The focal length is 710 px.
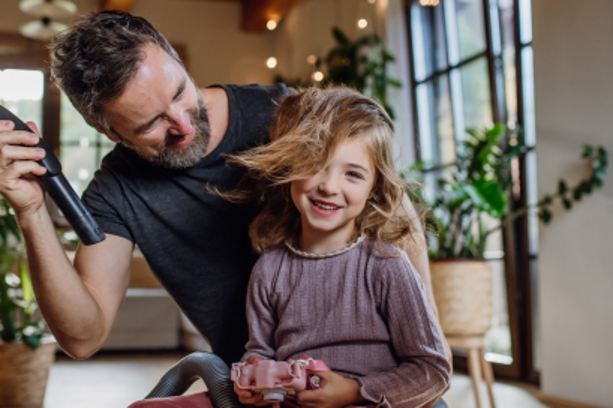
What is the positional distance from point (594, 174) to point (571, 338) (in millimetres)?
706

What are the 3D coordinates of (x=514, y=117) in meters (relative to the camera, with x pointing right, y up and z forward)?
(1.07, 0.45, 3.71)

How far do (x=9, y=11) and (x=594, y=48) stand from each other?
496 centimetres

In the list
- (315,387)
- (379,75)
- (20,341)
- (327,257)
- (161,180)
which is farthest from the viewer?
(379,75)

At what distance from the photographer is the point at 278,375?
945 mm

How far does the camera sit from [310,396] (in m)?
0.95

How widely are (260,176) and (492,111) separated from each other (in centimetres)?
283

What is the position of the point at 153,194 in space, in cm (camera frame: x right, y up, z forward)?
(-30, 2, 137)

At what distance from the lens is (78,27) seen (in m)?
1.24

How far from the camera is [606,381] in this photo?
9.49 feet

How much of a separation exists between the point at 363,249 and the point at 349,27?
4.20 m

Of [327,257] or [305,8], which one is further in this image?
[305,8]

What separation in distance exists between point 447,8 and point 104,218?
3422mm

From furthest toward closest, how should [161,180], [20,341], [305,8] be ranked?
[305,8] → [20,341] → [161,180]

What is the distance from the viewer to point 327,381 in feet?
3.15

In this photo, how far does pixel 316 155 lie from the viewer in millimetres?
1129

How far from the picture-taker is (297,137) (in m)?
1.13

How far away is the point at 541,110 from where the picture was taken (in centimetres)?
322

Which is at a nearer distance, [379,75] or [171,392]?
[171,392]

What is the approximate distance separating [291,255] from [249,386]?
0.29 metres

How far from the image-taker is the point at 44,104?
6212 millimetres

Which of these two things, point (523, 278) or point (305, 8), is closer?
point (523, 278)

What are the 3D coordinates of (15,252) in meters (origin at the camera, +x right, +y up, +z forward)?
(-1.34, -0.22, 3.19)
